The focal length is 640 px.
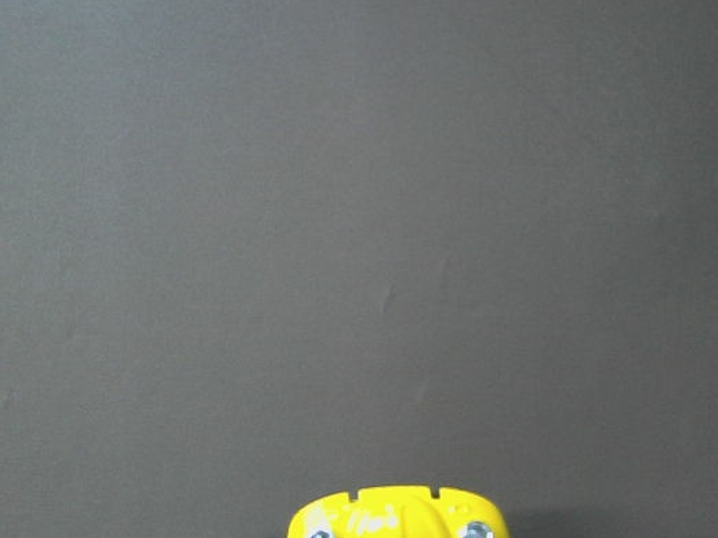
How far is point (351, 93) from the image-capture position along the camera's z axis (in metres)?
0.21

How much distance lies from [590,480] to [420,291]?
77 mm

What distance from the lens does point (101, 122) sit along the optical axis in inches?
8.41

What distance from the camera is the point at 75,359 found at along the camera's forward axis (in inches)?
8.04

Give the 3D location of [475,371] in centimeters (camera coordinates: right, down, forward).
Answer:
(3.7, 3.2, 20.2)

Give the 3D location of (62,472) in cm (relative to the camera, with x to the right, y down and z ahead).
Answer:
(-9.2, 6.3, 20.0)

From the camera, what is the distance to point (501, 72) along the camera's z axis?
214 mm

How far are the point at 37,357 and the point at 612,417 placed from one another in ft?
0.59

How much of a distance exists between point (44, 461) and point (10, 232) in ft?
0.24

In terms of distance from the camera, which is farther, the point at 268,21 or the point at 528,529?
the point at 268,21

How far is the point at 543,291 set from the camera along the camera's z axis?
0.673ft

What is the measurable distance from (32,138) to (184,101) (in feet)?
0.17

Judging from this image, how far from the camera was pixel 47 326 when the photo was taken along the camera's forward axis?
206 millimetres

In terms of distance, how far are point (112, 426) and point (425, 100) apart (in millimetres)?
146

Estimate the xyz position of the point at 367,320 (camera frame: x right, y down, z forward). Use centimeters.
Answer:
(0.3, 1.6, 20.5)

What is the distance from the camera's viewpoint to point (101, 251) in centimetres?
20.8

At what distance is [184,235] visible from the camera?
20.9 centimetres

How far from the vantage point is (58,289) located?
0.21 m
